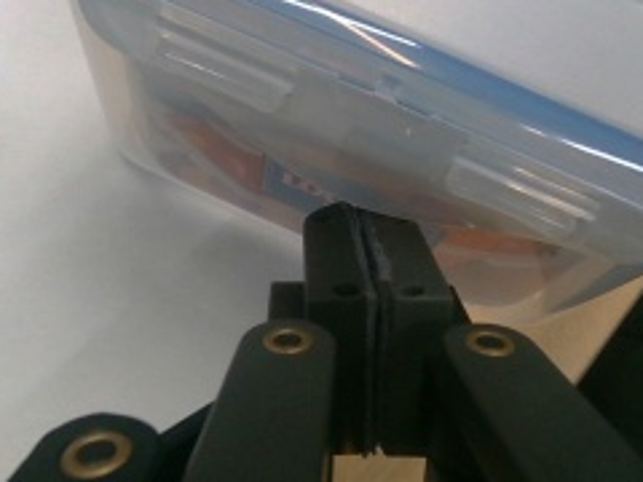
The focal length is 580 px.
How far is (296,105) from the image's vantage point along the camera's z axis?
0.302 feet

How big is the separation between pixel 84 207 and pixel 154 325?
0.103ft

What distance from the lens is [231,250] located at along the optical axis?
13.1 cm

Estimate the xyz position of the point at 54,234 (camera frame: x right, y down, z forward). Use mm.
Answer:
(-57, -1, 124)

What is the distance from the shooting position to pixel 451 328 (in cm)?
7.8

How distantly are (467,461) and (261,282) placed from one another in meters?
0.067

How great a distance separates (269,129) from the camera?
3.73 inches

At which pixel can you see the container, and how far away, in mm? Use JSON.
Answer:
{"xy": [499, 95], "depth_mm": 74}

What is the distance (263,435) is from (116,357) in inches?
2.65

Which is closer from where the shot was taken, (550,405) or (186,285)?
(550,405)

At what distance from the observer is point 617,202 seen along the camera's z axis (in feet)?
0.274

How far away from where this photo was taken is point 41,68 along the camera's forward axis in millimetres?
142

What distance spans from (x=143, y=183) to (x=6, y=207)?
2.9 cm

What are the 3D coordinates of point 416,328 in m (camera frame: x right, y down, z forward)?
(0.013, 0.012, 0.082)

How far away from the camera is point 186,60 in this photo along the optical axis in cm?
8.2

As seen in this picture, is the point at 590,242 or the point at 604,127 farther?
the point at 590,242

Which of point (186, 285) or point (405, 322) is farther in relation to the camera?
point (186, 285)

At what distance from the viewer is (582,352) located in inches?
5.87
